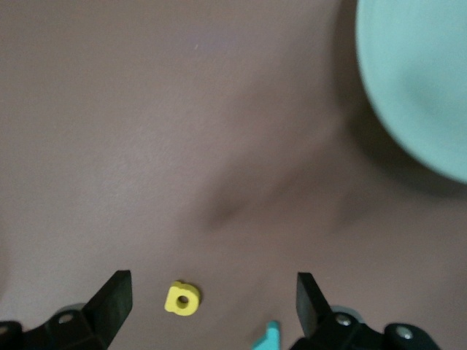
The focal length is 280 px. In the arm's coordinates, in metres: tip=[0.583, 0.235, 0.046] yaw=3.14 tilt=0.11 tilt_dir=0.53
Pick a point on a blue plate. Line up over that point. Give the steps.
Blue plate: at (411, 41)
Where the gripper would land: (227, 241)
Error right in the image ≈ 0.118 m
Error up in the image ≈ 0.137 m
Image right, in the arm's axes = (cos(yaw), sin(yaw)) = (cos(3.14), sin(3.14)) = (-1.000, 0.002)
Image up, in the arm's axes = (-sin(yaw), cos(yaw)) = (-0.002, -1.000)
Move = error right × image right + error up × image up = 0.118 × (-1.000, 0.002) + 0.137 × (-0.002, -1.000) = (-0.118, -0.137) m
Target = tip + move = (0.583, 0.235) + (-0.118, -0.137) = (0.465, 0.098) m
Length of the move = √((-0.118)² + (-0.137)²) = 0.181 m
Already lined up (within 0.02 m)? 0.181 ≥ 0.02, so no
